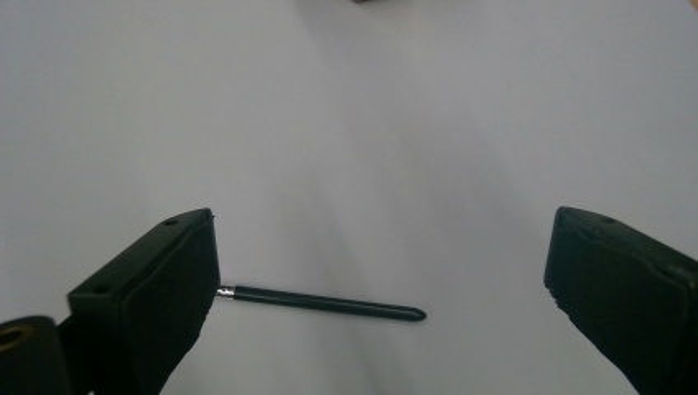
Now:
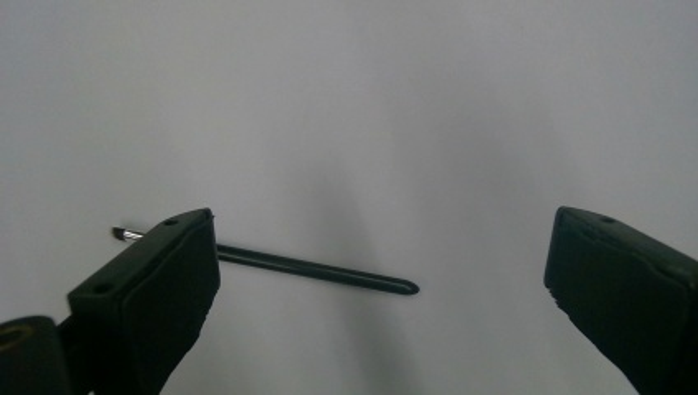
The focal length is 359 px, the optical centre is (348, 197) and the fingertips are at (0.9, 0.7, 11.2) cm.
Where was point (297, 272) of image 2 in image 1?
[297, 304]
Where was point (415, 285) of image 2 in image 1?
[422, 311]
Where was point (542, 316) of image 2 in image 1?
[542, 331]
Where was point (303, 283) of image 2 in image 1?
[301, 316]
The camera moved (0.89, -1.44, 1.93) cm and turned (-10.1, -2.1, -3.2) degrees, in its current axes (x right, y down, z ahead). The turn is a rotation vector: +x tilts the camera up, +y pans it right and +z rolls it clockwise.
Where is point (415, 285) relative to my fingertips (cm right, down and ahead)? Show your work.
In image 1: (422, 311)
Lens distortion: small
Corrected for the turn = (422, 311) rotated by (10.1, 2.1, 3.2) degrees = (428, 249)
Parallax in y = 249 - 285 = -36 px
Pixels from centre = 249 - 197 = 52 px
Depth = (focal length * move down - pixels from centre * move ahead) / parallax = (359 * (-1.44) - 52 * 1.93) / (-36) = (-516.96 - 100.36) / (-36) = -617.32 / (-36) = 17.1 cm
Right of the camera = (x - centre x) * depth / focal length = (415 - 348) * 17.1 / 359 = 3.2 cm
Down from the camera = (y - centre y) * depth / focal length = (285 - 197) * 17.1 / 359 = 4.2 cm
Offset = (right, down, depth) - fingertips = (3.2, 4.2, 17.1) - (0.9, 0.7, 11.2) = (2.3, 3.5, 5.9) cm
Would closing now pinch that exact spot? no
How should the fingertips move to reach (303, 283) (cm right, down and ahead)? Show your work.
In image 1: (301, 316)
Lens distortion: small
Corrected for the turn = (301, 316) rotated by (10.1, 2.1, 3.2) degrees = (311, 246)
Parallax in y = 246 - 283 = -37 px
Pixels from centre = 246 - 197 = 49 px
Depth = (focal length * move down - pixels from centre * move ahead) / parallax = (359 * (-1.44) - 49 * 1.93) / (-37) = (-516.96 - 94.57) / (-37) = -611.53 / (-37) = 16.5 cm
Right of the camera = (x - centre x) * depth / focal length = (303 - 348) * 16.5 / 359 = -2.1 cm
Down from the camera = (y - centre y) * depth / focal length = (283 - 197) * 16.5 / 359 = 4.0 cm
Offset = (right, down, depth) - fingertips = (-2.1, 4.0, 16.5) - (0.9, 0.7, 11.2) = (-3.0, 3.3, 5.3) cm
Would closing now pinch that exact spot? no
